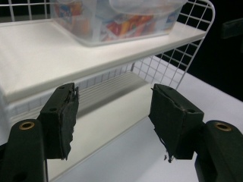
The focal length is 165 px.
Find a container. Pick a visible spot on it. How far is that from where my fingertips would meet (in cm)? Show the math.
Where the fingertips would meet: at (113, 100), depth: about 11.2 cm
Container: at (116, 19), depth: about 19.8 cm
Ahead = object depth - fingertip depth = 19.8 - 11.2 = 8.6 cm
Right of the fingertips: about 1.2 cm
Down from the fingertips: about -9.3 cm
Total distance = sqrt(ahead^2 + right^2 + down^2) = sqrt(8.6^2 + 1.2^2 + (-9.3)^2) = 12.7 cm
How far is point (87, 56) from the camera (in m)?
0.186
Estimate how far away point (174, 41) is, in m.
0.264
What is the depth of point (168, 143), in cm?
8.6
